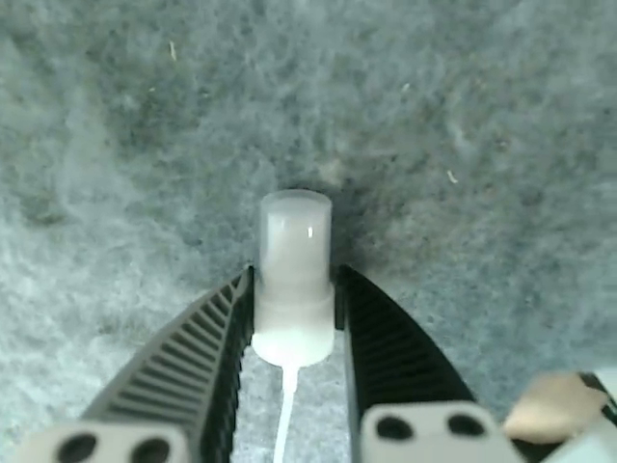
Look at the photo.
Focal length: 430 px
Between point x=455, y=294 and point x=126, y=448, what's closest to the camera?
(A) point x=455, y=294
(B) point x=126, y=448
B
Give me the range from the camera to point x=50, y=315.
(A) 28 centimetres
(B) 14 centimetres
B
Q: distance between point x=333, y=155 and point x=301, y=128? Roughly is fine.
1 centimetre
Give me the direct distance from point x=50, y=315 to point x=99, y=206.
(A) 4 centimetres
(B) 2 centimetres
A
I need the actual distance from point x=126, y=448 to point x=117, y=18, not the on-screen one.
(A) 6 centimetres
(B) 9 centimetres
B
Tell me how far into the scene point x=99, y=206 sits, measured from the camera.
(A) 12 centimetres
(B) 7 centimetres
A
